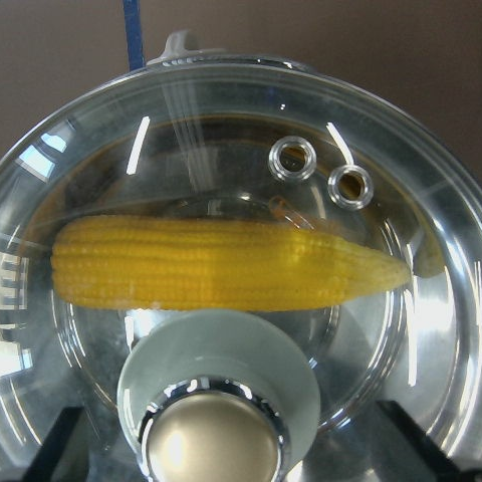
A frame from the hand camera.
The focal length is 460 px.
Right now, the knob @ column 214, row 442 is 3.3 cm from the gripper tips.
